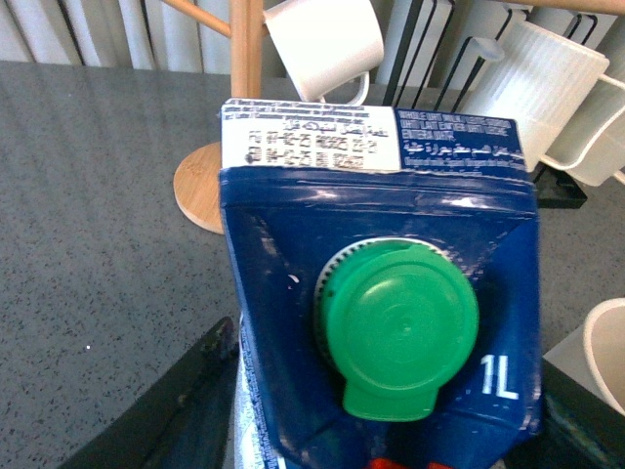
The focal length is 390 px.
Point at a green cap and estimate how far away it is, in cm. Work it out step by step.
Position in the image: (395, 327)
Edge pixels: (398, 241), (398, 421)
Size in pixels = 421 - 241 = 180 px
Physical size: about 3.1 cm
Depth = focal length * physical size / size in pixels = 390 * 3.1 / 180 = 6.7 cm
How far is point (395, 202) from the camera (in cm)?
7.0
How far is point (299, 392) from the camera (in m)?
0.06
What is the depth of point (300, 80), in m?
0.26
